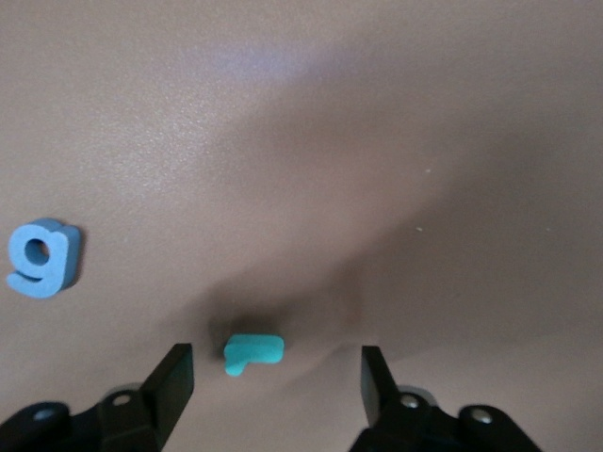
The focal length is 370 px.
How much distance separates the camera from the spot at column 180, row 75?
About 5.4 inches from the camera.
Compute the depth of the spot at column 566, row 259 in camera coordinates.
Depth: 6.0 inches.
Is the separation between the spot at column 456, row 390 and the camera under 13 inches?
Yep.
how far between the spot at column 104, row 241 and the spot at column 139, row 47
Best guess: 3.1 inches.
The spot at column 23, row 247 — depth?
About 5.8 inches.
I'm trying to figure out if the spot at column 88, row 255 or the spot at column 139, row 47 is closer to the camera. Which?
Pretty sure it's the spot at column 139, row 47.
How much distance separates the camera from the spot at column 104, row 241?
About 6.1 inches from the camera.
